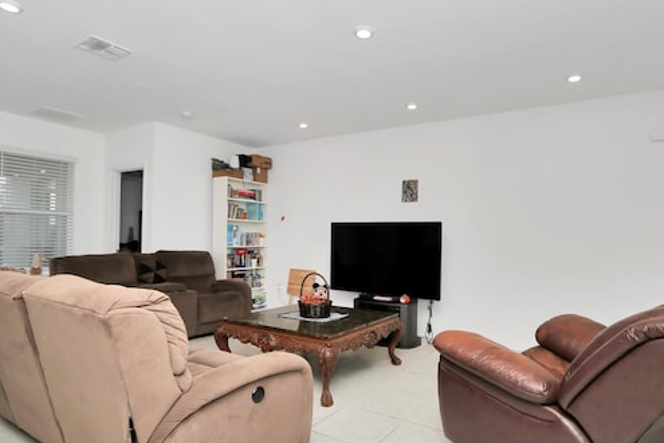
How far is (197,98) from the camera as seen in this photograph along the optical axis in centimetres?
402

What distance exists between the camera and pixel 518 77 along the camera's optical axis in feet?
10.4

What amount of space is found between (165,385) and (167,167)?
3.99 meters

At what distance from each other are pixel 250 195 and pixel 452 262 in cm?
293

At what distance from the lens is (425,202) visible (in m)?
4.45

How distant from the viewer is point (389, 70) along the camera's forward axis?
318 cm

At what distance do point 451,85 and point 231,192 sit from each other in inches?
126

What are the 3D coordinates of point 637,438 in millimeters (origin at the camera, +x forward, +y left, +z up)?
(1217, -1006, -712)

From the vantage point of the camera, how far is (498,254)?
3961 millimetres

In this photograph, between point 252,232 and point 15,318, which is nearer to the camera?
point 15,318

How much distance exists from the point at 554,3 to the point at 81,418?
9.92ft

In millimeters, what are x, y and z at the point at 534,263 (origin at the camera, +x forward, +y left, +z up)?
(3765, -1984, -412)

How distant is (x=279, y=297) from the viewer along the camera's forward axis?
574 centimetres

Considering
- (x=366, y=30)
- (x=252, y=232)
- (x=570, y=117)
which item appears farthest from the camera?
(x=252, y=232)

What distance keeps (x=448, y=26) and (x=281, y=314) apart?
2.45m

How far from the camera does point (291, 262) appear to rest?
553 centimetres

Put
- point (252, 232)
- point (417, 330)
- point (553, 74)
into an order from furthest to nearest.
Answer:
1. point (252, 232)
2. point (417, 330)
3. point (553, 74)

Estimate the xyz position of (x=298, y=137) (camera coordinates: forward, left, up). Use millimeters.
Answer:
(5390, 415, 1092)

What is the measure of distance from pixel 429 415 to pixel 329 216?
10.2 ft

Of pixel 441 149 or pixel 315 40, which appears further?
pixel 441 149

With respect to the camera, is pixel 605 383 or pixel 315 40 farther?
pixel 315 40

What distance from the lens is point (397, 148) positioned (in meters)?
4.70

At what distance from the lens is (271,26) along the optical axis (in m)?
2.61
